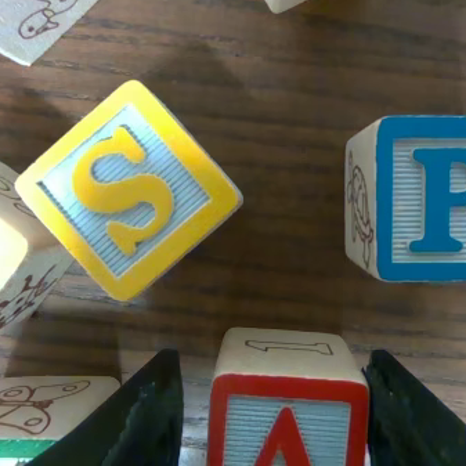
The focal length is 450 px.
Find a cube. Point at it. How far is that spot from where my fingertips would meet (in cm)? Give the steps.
Where the fingertips would meet: at (264, 376), depth ~ 9.5 cm
Cube: at (288, 396), depth ~ 8.0 cm
Ahead = object depth - fingertip depth = 8.0 - 9.5 = -1.5 cm
Right of the fingertips ~ 0.4 cm
Down from the fingertips ~ -0.2 cm
Total distance = sqrt(ahead**2 + right**2 + down**2) = sqrt((-1.5)**2 + 0.4**2 + (-0.2)**2) = 1.6 cm
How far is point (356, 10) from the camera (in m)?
0.109
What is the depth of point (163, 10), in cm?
10.9
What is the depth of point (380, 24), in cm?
11.0
